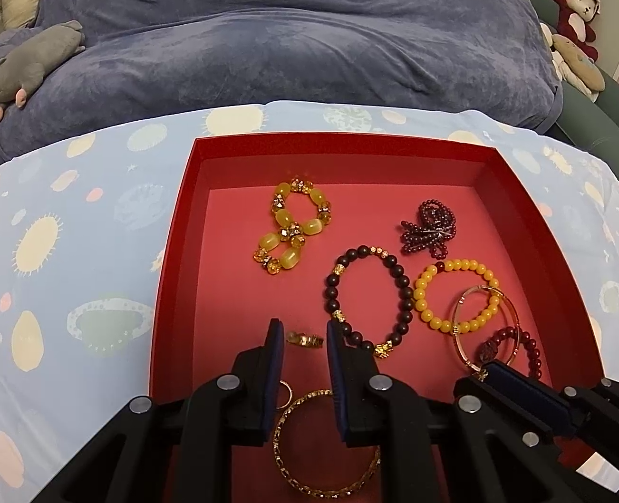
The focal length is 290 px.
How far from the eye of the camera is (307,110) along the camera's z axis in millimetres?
288

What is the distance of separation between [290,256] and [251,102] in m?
0.601

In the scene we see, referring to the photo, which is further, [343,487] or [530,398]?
[343,487]

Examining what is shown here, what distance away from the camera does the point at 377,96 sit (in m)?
0.671

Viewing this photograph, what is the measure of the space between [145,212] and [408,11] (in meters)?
1.117

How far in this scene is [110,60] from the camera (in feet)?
1.744

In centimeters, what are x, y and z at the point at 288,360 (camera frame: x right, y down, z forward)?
(-1.1, 5.9, 15.1)

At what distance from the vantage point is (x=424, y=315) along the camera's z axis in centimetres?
16.6

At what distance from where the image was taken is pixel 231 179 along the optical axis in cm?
20.9

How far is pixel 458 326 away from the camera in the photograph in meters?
0.161

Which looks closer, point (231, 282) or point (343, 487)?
point (343, 487)

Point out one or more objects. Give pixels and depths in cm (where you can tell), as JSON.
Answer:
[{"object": "amber bead bracelet", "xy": [292, 229]}, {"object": "light blue patterned cloth", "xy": [43, 275]}, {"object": "small gold ring", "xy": [304, 340]}, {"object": "red tray", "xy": [342, 139], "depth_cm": 19.1}, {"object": "blue-grey blanket", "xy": [304, 37], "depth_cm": 58.5}, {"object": "grey plush toy", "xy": [35, 63]}]

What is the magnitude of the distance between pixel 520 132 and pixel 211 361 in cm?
47.6

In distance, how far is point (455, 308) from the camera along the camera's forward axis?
0.563ft

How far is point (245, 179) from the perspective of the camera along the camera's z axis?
211 millimetres

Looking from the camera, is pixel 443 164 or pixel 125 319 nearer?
pixel 125 319

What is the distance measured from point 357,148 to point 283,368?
15.3 cm

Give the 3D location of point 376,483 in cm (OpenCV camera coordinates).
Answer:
(3.6, 12.1, 11.4)
